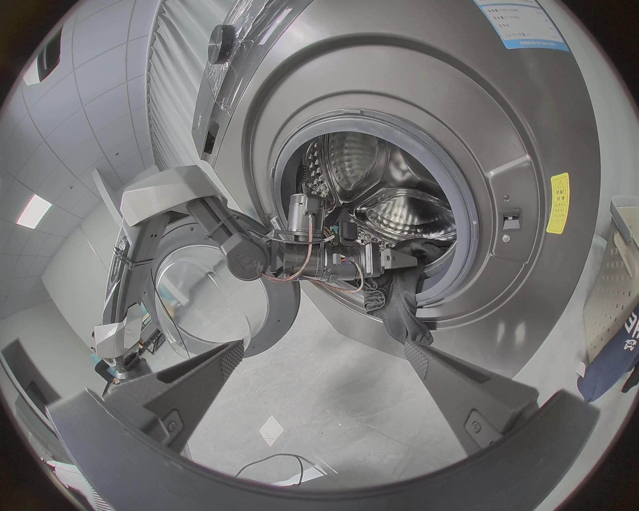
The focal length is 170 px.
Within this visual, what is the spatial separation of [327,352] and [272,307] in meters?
0.361

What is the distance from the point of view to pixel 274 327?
44.9 cm

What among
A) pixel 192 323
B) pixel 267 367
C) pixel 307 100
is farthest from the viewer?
pixel 267 367

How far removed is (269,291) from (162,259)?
0.271 m

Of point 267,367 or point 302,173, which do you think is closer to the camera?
point 302,173

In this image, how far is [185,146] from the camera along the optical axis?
53.22 inches

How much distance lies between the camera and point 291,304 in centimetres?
43.0

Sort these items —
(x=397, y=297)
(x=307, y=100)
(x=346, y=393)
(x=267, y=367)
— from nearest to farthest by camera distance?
(x=307, y=100) < (x=397, y=297) < (x=346, y=393) < (x=267, y=367)

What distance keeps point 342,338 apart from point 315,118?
2.284 ft

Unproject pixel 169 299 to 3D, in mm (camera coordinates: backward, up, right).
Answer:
(-350, -113, -385)

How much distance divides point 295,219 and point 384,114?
0.159 metres

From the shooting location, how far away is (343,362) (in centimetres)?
56.3

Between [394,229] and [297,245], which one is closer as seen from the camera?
[297,245]

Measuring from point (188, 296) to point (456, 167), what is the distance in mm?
541

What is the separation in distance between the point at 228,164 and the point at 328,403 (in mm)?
724

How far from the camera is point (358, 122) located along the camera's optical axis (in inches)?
5.37

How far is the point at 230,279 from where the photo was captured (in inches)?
14.72

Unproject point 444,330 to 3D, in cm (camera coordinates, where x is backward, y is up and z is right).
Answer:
(-25.2, -13.4, 22.2)

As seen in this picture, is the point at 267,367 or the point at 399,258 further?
the point at 267,367

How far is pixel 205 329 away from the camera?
0.410 meters

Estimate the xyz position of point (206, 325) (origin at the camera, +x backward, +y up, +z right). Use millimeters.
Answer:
(-406, -196, -313)

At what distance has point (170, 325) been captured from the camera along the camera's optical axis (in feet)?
1.191

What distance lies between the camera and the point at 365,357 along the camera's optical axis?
53.4 cm
